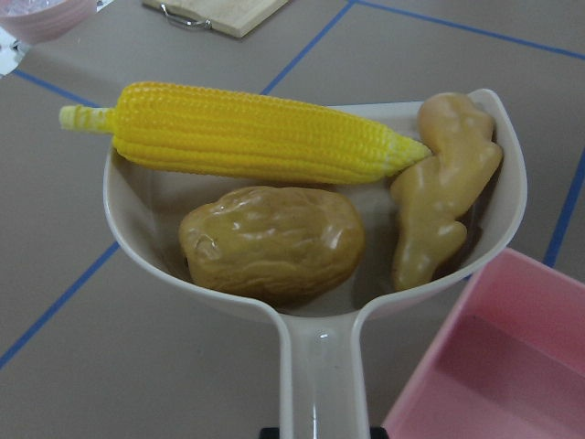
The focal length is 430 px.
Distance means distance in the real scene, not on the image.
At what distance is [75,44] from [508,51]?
26.23 inches

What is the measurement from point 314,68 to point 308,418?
0.543 metres

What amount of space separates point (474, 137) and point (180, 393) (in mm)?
311

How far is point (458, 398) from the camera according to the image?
0.345 metres

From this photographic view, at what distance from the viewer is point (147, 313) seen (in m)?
0.415

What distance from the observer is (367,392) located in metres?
0.356

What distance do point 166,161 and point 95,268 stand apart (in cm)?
28.6

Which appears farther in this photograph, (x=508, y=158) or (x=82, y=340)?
(x=82, y=340)

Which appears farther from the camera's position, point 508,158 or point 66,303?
point 66,303

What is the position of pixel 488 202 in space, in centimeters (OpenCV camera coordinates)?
(10.3, -1.0, 22.3)

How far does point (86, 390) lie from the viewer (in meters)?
0.378

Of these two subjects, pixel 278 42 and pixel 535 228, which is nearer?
pixel 535 228

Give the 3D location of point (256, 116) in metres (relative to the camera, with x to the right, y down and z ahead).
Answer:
(-0.018, -0.053, 0.214)

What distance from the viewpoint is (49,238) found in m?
0.473

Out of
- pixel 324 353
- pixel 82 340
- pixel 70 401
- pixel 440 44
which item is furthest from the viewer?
pixel 440 44

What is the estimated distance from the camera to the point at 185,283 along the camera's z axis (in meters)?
0.174

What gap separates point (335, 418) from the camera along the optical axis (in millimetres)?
144

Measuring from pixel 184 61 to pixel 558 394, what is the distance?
61.4 centimetres

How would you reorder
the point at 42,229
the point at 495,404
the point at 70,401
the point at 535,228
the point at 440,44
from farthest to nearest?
1. the point at 440,44
2. the point at 42,229
3. the point at 535,228
4. the point at 70,401
5. the point at 495,404

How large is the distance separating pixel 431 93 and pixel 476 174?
37.9 centimetres

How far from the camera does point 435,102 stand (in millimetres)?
245

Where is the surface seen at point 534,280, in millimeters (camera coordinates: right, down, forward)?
(176, 43, 310)

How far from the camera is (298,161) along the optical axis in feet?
0.718
